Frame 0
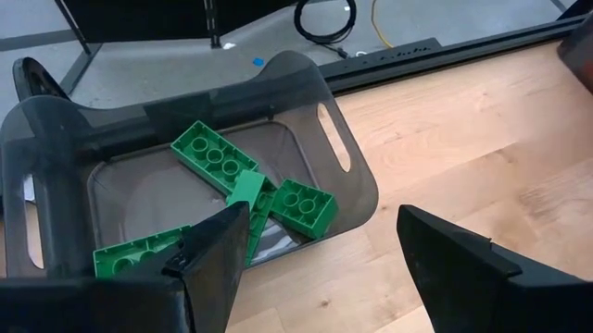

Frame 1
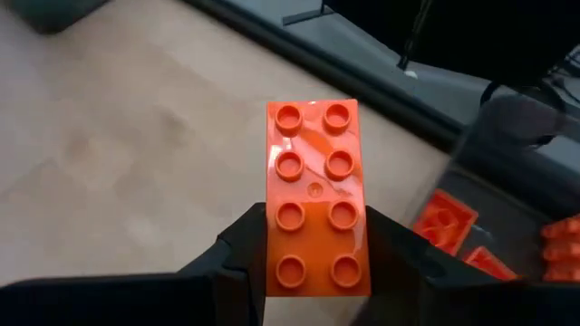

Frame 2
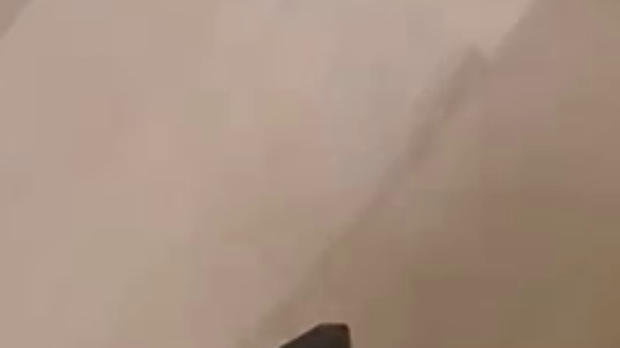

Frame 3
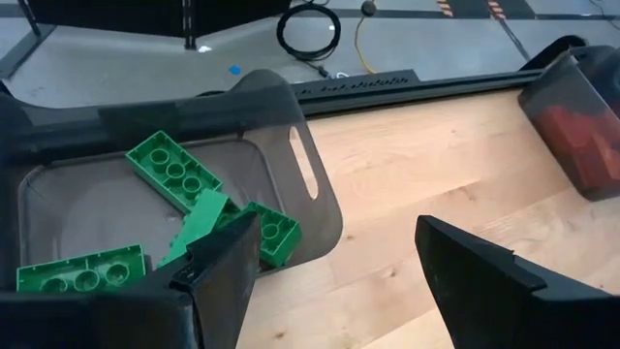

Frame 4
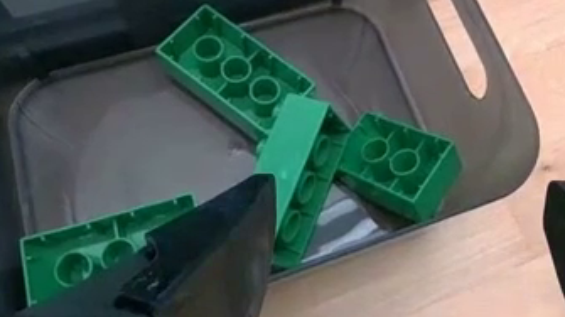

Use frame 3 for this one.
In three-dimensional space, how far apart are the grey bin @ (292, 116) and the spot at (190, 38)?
about 1303 millimeters
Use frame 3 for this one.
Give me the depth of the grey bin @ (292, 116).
about 232 millimeters
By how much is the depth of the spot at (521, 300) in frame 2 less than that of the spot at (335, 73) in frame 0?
141 millimeters
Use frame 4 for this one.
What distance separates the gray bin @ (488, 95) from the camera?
about 196 millimeters
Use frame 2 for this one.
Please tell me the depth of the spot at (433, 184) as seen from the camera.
about 175 millimeters
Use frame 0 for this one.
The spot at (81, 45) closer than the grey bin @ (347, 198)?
no
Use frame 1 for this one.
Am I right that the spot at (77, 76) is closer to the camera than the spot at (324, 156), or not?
no
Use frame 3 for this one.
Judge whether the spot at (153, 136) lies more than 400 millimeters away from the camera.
no
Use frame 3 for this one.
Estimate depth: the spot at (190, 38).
about 1309 millimeters
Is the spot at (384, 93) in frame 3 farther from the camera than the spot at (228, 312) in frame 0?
yes
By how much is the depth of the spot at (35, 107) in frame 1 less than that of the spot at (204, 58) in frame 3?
1051 millimeters
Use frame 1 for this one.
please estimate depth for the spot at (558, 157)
about 195 millimeters
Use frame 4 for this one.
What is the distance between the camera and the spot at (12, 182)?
about 250 millimeters
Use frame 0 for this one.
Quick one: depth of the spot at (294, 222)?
about 228 millimeters
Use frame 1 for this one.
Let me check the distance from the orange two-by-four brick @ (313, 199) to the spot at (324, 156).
about 15 millimeters
